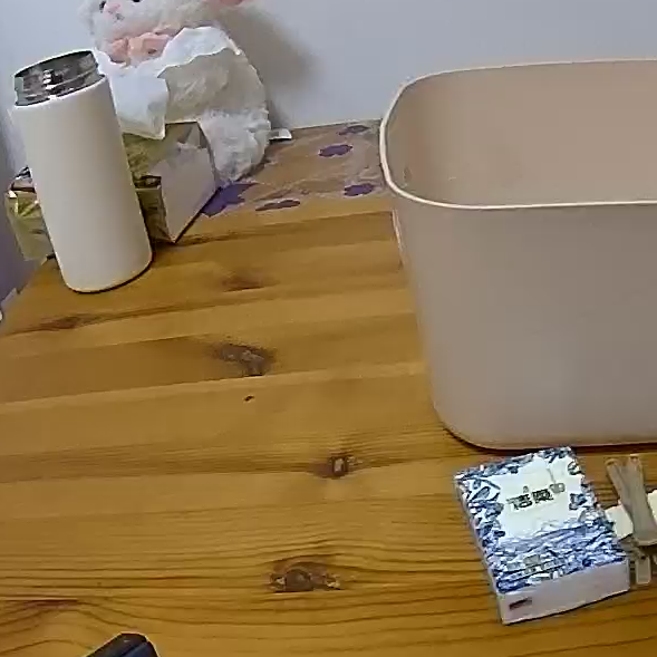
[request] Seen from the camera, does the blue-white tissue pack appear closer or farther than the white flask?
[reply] closer
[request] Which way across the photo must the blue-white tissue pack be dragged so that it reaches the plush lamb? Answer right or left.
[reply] left
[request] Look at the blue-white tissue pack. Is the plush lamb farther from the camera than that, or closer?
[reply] farther
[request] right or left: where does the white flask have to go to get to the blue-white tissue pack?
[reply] right
